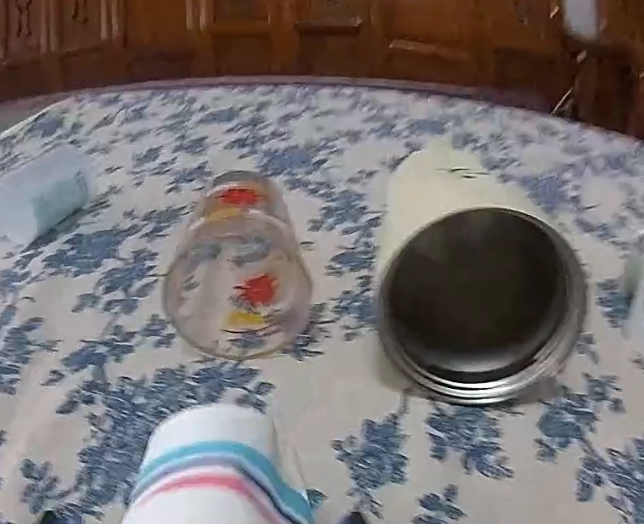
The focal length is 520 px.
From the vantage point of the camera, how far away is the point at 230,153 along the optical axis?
48.0 cm

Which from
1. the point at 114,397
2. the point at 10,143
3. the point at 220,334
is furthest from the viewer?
the point at 10,143

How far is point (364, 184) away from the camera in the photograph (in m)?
0.421

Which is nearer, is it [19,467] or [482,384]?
[19,467]

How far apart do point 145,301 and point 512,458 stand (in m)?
0.207

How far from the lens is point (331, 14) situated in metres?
1.253

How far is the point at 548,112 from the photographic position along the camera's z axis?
1.105m

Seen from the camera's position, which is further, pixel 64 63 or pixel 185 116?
pixel 64 63

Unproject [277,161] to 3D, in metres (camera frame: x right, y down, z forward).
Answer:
(-0.036, -0.089, 0.460)

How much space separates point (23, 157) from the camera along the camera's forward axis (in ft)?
1.730

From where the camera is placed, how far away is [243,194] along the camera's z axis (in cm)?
26.3

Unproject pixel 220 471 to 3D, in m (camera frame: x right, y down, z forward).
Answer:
(-0.024, 0.050, 0.117)

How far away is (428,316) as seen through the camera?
236 mm

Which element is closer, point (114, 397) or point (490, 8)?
point (114, 397)

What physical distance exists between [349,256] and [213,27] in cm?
120.7

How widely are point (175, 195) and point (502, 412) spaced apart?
0.292 m

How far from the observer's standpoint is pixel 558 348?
0.213m

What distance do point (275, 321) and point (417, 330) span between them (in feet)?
0.236

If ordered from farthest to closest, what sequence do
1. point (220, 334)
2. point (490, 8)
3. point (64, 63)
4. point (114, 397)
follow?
point (64, 63) > point (490, 8) > point (220, 334) > point (114, 397)

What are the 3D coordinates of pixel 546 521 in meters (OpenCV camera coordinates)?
(0.093, 0.092, 0.173)

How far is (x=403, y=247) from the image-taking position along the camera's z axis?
196mm

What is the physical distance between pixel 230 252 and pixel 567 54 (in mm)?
1210

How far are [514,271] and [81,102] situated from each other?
715 mm
